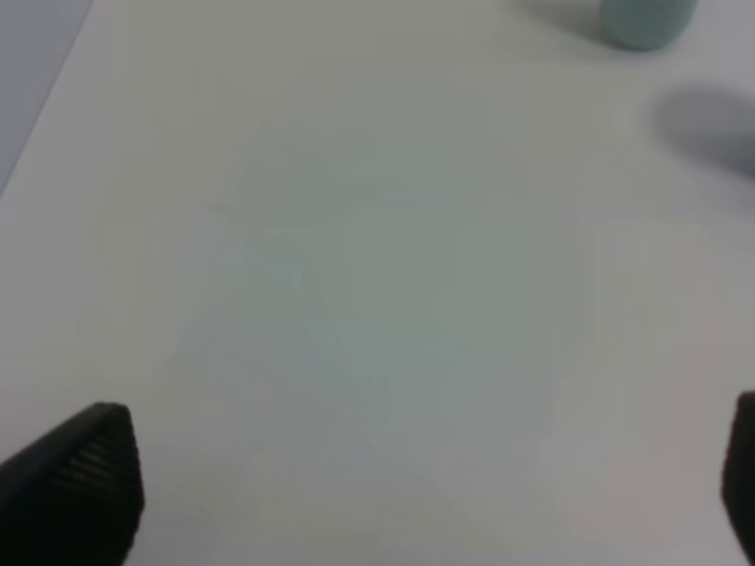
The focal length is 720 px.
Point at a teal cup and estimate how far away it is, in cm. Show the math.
Location: (641, 24)
Opposite edges: (602, 25), (687, 25)
Size in pixels = 687 - 602 = 85 px
True size ~ 5.6 cm
Depth = focal length * true size / size in pixels = 720 * 5.6 / 85 = 47.4 cm
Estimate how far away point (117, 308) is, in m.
0.397
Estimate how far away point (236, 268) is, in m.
0.410
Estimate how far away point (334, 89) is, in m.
0.511
